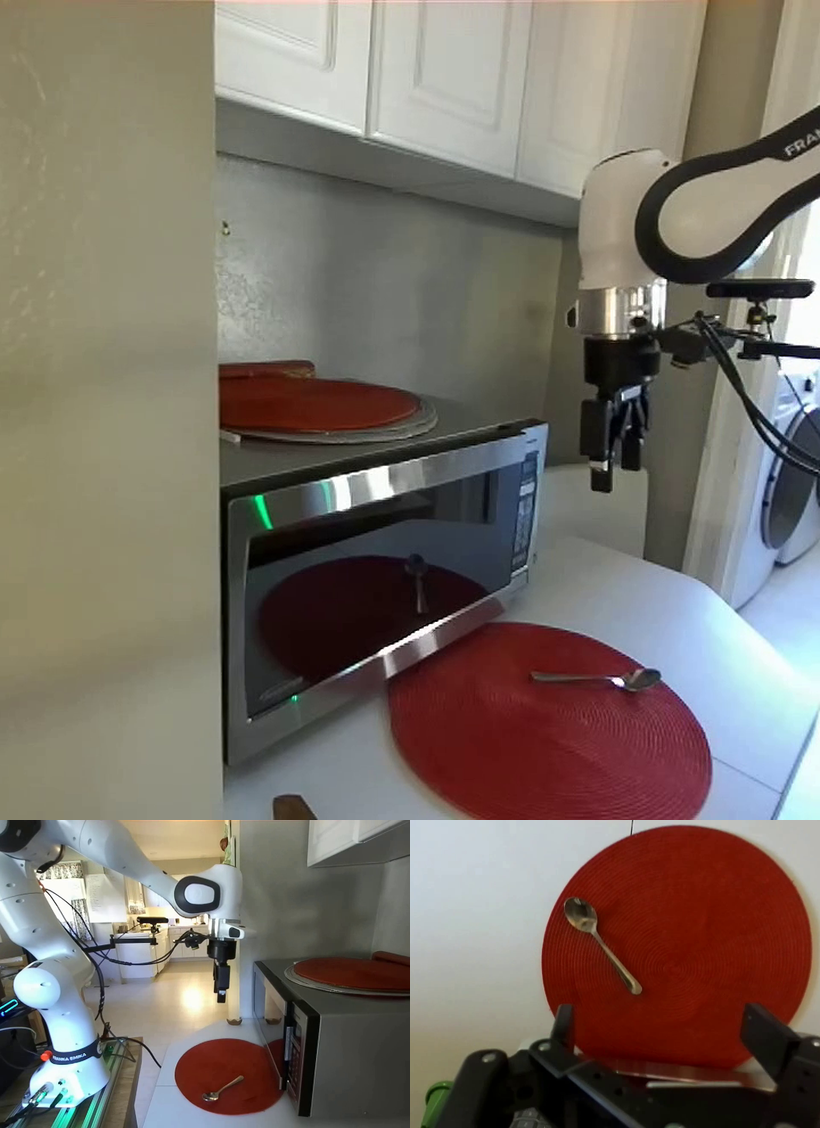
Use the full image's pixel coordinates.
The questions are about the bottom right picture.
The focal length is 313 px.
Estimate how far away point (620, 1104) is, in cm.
8.0
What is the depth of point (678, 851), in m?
0.40
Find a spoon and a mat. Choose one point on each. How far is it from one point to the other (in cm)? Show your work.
Spoon: pixel (605, 948), depth ≈ 43.6 cm
Mat: pixel (677, 948), depth ≈ 43.4 cm
Gap in the image plane ≈ 10.0 cm
Depth gap = 43.6 - 43.4 = 0.2 cm
Distance = sqrt(gap in the image plane^2 + depth gap^2) = sqrt(10.0^2 + 0.2^2) = 10.0 cm
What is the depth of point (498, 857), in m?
0.42
